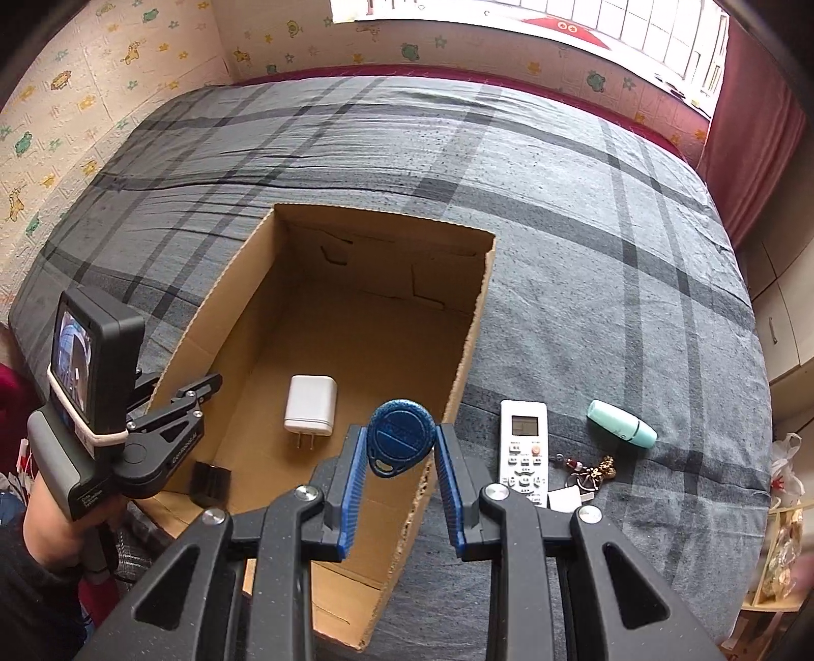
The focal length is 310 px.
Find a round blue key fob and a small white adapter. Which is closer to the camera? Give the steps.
Round blue key fob: at (400, 427), depth ≈ 12.1 cm
Small white adapter: at (312, 395), depth ≈ 26.8 cm
Depths: 12.1 < 26.8
Closer: round blue key fob
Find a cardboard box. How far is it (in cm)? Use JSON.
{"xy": [366, 299], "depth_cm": 33.8}
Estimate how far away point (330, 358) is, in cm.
31.2
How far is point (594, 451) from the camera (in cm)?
25.9
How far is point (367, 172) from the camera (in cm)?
44.8
